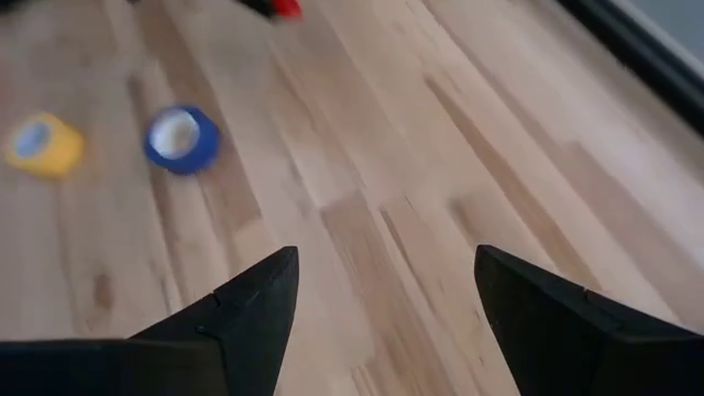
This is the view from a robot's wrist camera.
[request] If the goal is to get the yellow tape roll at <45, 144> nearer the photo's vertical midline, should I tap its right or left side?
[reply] left
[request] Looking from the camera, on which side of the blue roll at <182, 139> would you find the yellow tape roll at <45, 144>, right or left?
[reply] left
